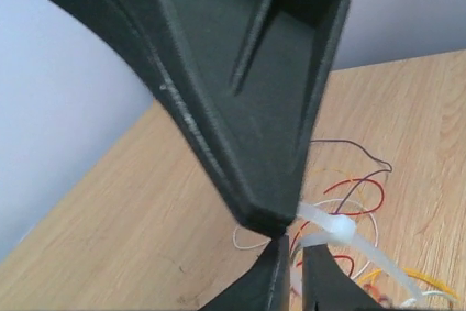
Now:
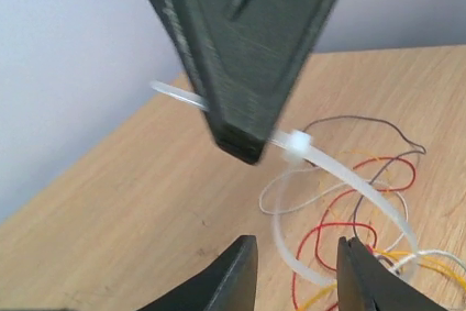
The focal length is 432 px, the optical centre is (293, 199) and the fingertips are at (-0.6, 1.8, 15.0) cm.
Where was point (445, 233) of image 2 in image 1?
[422, 250]
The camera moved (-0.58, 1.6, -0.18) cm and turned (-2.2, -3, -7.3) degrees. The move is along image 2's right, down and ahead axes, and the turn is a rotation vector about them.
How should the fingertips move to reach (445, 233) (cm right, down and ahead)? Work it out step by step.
In image 1: (422, 250)
Lens distortion: small
Corrected for the turn = (422, 250) rotated by (2.2, 3, 7.3) degrees = (440, 252)
Shift in y = 252 − 233 = 19 px
Pixels from centre = 252 − 199 = 53 px
Depth = (focal length × move down − pixels from centre × move ahead) ÷ shift = (432 × 1.6 − 53 × (-0.18)) ÷ 19 = (691.2 − (-9.54)) ÷ 19 = 700.74 ÷ 19 = 36.9 cm
Right of the camera = (x − centre x) × depth ÷ focal length = (445 − 293) × 36.9 ÷ 432 = 13.0 cm
Down from the camera = (y − centre y) × depth ÷ focal length = (233 − 199) × 36.9 ÷ 432 = 2.9 cm
Offset = (right, down, depth) − fingertips = (13.0, 2.9, 36.9) − (-0.6, 1.8, 15.0) = (13.6, 1.1, 21.9) cm
Between the fingers? no
